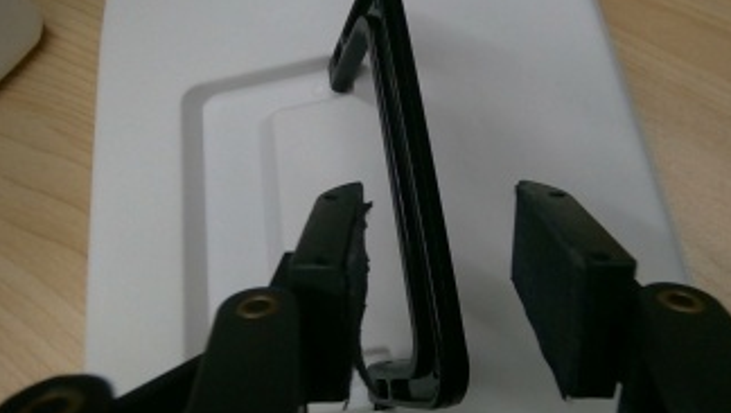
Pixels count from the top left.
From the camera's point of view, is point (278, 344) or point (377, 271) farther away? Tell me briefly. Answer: Point (377, 271) is further.
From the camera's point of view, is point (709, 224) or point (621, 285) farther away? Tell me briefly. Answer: Point (709, 224) is further.
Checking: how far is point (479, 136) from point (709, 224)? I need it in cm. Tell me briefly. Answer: roughly 7.8 centimetres
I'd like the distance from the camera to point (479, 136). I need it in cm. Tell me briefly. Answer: I'd estimate 14.5 centimetres.
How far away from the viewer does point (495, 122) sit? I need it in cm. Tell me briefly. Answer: It's about 14.6 centimetres away.
